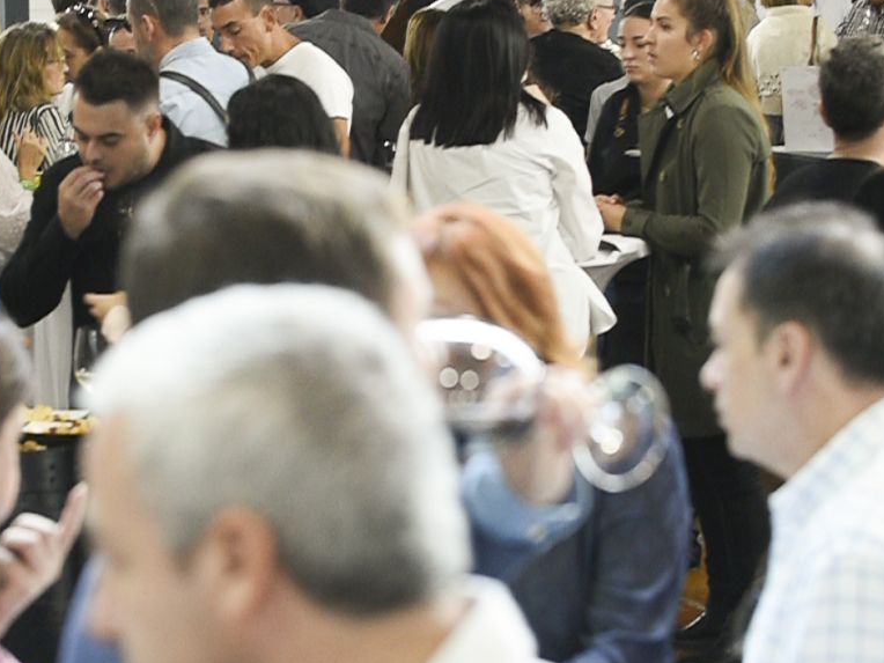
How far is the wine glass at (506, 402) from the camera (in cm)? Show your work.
Edges: (429, 365), (671, 439)
Physical size ≈ 20.9 cm
Apparent size = √((671 − 429)² + (439 − 365)²) = 253 px
Focal length ≈ 2660 px
Depth = focal length × physical size ÷ apparent size = 2660 × 20.9 ÷ 253 = 219.7 cm
